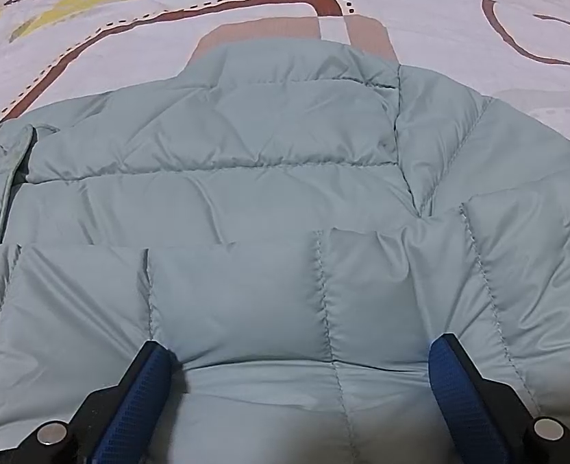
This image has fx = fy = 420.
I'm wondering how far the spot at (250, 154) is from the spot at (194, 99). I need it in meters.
0.044m
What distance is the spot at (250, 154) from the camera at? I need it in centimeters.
14.8cm
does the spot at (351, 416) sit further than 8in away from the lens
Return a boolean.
False
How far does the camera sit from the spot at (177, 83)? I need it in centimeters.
18.4cm
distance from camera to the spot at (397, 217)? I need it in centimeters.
12.6cm
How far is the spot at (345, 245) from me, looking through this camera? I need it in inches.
4.7in
